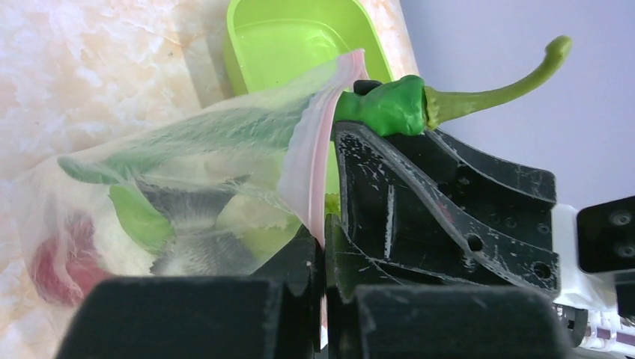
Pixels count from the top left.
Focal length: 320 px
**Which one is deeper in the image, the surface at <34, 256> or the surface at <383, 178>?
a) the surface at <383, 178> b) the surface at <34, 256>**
b) the surface at <34, 256>

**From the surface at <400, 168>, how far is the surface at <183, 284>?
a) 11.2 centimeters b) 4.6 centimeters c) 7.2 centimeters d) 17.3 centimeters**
a) 11.2 centimeters

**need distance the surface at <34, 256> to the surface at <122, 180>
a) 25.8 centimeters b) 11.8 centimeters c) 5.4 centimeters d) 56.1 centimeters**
b) 11.8 centimeters

